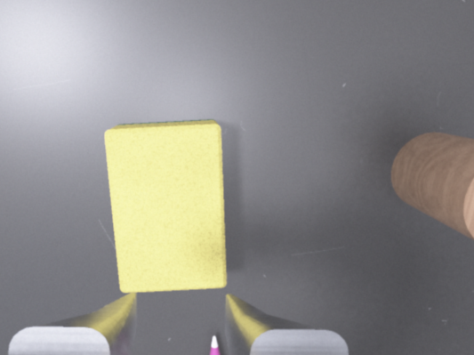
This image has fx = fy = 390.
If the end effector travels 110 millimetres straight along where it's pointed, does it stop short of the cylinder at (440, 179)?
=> No.
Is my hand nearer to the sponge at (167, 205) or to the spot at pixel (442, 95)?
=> sponge at (167, 205)
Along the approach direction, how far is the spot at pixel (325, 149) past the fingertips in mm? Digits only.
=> 111
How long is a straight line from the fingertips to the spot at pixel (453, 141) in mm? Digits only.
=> 185
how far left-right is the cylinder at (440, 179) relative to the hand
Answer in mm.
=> right by 138
